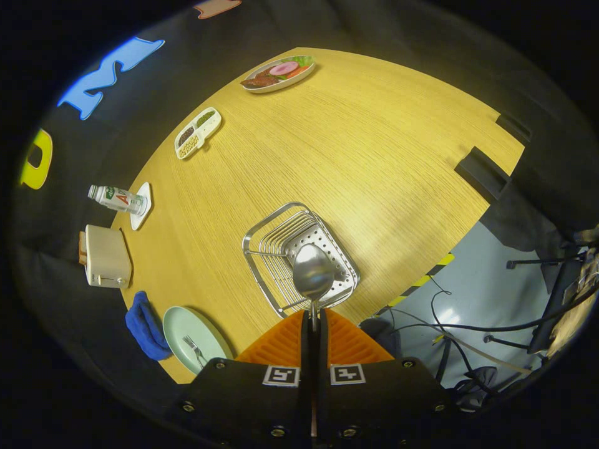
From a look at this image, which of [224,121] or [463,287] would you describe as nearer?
[224,121]

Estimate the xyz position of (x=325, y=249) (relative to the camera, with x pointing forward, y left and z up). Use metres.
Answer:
(0.257, -0.033, -0.037)

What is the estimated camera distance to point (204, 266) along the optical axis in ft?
1.109

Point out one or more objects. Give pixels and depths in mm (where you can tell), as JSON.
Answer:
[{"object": "blue cloth", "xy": [143, 325]}, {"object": "wooden table", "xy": [361, 155], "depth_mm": 278}, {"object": "green plate", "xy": [186, 323], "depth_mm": 317}, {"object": "wire holder", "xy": [276, 251]}, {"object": "fork", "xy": [196, 350], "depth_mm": 297}]

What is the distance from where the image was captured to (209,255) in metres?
0.339

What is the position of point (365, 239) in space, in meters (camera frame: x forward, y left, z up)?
(0.247, -0.083, -0.021)

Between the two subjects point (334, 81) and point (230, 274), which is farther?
point (334, 81)

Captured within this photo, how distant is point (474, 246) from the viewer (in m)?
0.748

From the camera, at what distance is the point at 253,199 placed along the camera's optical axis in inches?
13.01

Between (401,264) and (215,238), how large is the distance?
30.0 centimetres

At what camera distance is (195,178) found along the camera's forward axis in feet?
1.364

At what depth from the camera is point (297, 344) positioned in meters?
0.090

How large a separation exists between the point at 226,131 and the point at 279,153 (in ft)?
0.653

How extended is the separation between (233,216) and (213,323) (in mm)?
223

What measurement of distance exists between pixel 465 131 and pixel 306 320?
0.382m

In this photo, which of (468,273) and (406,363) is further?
(468,273)

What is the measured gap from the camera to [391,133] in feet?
0.882

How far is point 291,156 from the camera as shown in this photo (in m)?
0.325
